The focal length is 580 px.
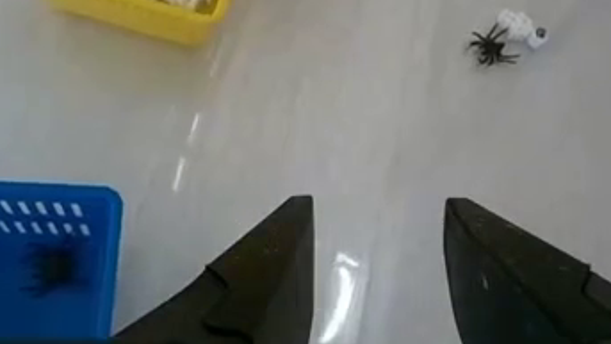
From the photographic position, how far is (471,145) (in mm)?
344

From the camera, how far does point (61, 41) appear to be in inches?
12.47

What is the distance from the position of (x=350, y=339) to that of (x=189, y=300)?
0.810 feet

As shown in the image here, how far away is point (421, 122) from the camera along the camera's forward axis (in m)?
0.342

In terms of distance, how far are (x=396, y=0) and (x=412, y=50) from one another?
3.6 cm

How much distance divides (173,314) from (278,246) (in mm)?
22

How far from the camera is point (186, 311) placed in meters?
0.066

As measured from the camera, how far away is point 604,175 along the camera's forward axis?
354 mm

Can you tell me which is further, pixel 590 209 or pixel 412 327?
pixel 590 209

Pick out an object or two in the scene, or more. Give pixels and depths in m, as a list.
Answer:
- black spider (54, 268): 0.282 m

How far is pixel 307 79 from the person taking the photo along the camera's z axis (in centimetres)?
33.7

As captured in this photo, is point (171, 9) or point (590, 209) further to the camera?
point (590, 209)

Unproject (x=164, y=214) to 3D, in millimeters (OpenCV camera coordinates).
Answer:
(-72, 21, 303)

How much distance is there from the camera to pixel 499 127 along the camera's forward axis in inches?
13.79

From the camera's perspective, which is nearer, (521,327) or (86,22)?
(521,327)

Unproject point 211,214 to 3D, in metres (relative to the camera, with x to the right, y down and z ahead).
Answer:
(-0.049, 0.022, 0.307)

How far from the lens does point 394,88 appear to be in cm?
34.5
